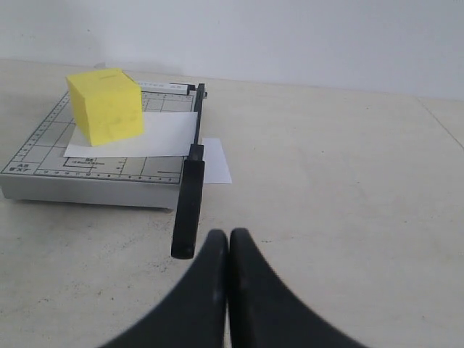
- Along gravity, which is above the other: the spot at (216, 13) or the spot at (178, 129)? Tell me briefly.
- Of the spot at (216, 13) and the spot at (178, 129), the spot at (216, 13) is higher.
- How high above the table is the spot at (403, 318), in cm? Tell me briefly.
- Relative to the table, the height of the spot at (403, 318) is 0.0 cm.
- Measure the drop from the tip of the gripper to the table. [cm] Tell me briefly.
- The fingertips are 17.5 cm off the table.
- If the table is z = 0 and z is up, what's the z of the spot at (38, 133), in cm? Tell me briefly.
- Relative to the table, the height of the spot at (38, 133) is 4.0 cm.
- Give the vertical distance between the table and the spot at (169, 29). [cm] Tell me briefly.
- The spot at (169, 29) is 8.4 cm above the table.
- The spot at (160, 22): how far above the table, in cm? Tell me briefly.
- The spot at (160, 22) is 9.5 cm above the table.
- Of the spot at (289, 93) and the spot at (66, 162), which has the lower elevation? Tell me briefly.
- Of the spot at (289, 93) and the spot at (66, 162), the spot at (289, 93) is lower.
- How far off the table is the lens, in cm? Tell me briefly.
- The lens's height over the table is 27.0 cm.
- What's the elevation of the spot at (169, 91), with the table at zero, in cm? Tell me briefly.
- The spot at (169, 91) is 4.2 cm above the table.
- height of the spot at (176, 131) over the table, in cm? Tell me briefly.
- The spot at (176, 131) is 3.8 cm above the table.
